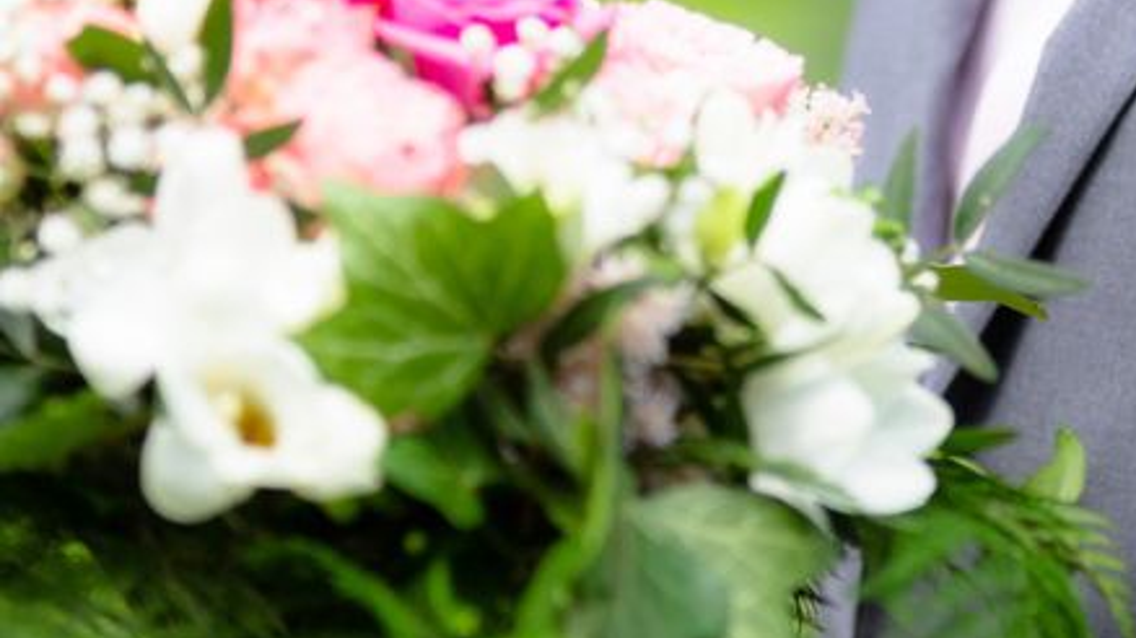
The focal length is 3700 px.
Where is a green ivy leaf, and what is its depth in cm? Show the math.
Location: (431, 294)
Edges: (325, 369), (548, 213)
Size in the image = √((548 - 325)² + (369 - 213)²) = 272 px
True size ≈ 4.9 cm
Distance = focal length × true size / size in the image = 3700 × 4.9 / 272 = 66.7 cm
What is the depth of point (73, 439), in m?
0.67
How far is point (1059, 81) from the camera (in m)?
0.91
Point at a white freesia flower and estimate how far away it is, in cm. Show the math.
Location: (185, 271)
Edges: (50, 328), (291, 224)
Size in the image = √((291 - 50)² + (328 - 224)²) = 262 px
True size ≈ 4.7 cm
Distance = focal length × true size / size in the image = 3700 × 4.7 / 262 = 66.4 cm
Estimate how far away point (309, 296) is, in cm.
66.9
